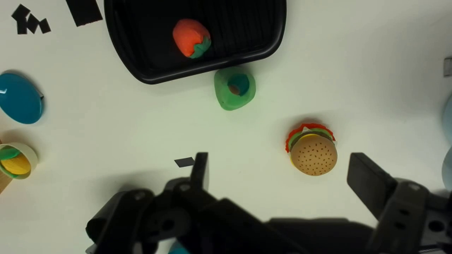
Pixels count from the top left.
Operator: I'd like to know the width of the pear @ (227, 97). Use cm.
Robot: Around 5.8 cm
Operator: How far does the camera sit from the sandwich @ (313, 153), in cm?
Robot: Around 36.9 cm
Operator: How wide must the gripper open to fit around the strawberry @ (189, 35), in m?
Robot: Around 0.053 m
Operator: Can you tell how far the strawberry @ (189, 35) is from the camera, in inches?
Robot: Around 13.7 in
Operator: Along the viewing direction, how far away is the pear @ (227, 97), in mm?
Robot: Around 351 mm
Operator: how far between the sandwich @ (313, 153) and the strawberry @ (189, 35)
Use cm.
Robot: Around 23.9 cm
